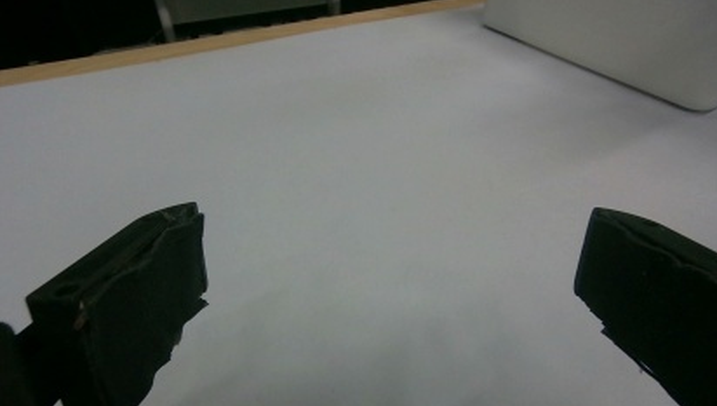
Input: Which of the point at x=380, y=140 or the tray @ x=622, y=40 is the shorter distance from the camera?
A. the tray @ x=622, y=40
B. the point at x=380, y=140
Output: B
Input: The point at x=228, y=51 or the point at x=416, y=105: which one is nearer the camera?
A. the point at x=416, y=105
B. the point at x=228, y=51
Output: A
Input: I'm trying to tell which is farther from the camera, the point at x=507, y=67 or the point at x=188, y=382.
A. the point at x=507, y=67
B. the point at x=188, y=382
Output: A
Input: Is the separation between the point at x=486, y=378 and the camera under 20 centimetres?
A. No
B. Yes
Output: B
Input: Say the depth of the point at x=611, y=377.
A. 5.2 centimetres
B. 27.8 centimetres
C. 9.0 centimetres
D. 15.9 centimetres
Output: D
